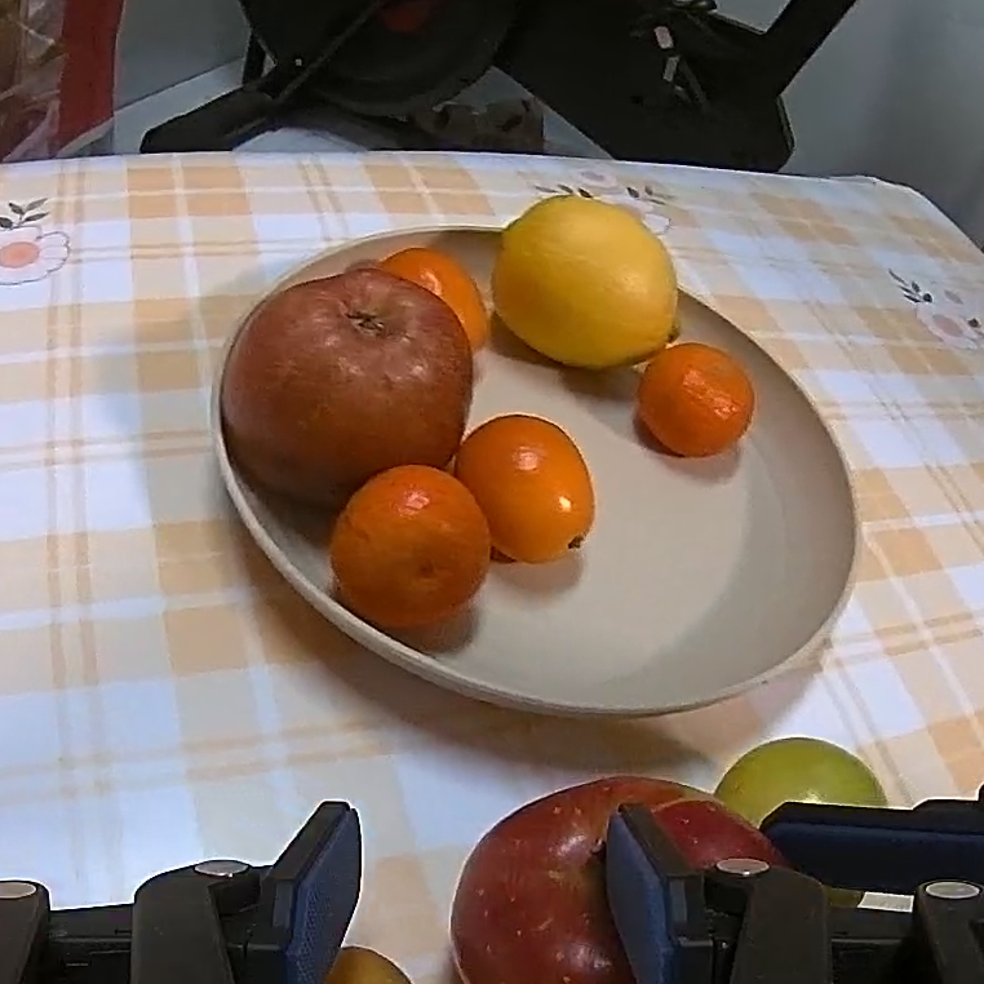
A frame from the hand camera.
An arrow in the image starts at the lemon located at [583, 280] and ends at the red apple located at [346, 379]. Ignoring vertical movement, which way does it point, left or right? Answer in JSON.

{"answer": "left"}

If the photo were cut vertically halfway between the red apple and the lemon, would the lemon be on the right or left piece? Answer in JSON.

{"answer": "right"}

